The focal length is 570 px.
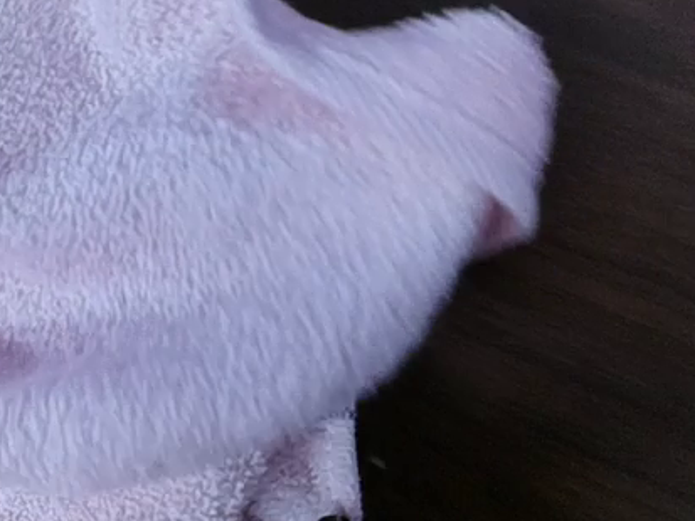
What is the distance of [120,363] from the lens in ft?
0.280

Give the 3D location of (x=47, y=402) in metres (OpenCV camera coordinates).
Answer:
(-0.049, 0.024, 0.084)

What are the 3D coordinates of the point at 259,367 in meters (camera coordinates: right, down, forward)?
(-0.013, 0.016, 0.083)

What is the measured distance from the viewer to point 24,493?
0.087 metres

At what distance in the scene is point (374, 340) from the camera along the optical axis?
0.083 meters

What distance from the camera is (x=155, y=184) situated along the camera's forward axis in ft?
0.293

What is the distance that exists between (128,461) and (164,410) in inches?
0.45

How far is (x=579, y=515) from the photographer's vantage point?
0.322 feet

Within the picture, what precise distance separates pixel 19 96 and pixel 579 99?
0.368 ft

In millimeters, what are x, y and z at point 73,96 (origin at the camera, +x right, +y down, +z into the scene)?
(-53, -31, 98)

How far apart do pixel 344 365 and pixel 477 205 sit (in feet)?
0.101

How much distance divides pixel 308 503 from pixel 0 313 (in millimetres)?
65

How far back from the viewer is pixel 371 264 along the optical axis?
83 mm

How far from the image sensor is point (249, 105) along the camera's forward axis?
0.291ft

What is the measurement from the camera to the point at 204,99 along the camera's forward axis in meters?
0.090

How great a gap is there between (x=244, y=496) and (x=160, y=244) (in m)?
0.044

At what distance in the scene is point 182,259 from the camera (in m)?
0.087
